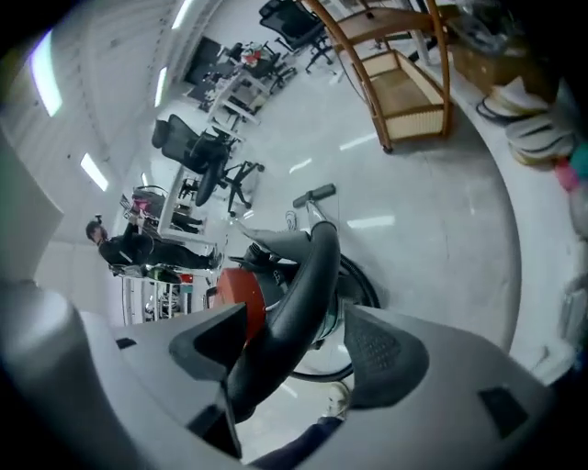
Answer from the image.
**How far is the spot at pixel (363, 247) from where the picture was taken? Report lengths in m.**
0.51 m

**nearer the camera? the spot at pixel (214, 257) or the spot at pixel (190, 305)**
the spot at pixel (214, 257)

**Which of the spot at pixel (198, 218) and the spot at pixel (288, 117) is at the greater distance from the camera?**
the spot at pixel (198, 218)

